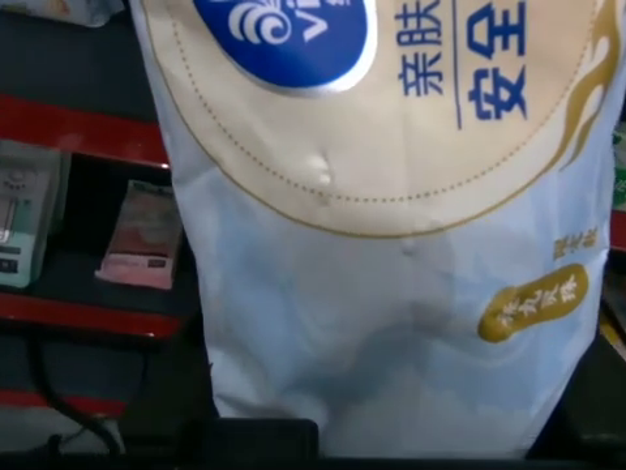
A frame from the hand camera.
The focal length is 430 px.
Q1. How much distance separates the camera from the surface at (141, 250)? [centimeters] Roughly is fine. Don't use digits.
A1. seventy-four centimetres

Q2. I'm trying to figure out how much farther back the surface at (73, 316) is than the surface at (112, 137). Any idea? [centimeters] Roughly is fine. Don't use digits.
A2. thirty-three centimetres

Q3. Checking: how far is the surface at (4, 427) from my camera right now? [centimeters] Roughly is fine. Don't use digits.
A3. one hundred three centimetres

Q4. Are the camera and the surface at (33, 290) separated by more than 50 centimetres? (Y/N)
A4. Y

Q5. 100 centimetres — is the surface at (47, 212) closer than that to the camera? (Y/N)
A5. Y

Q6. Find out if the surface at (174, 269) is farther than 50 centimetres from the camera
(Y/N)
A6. Y

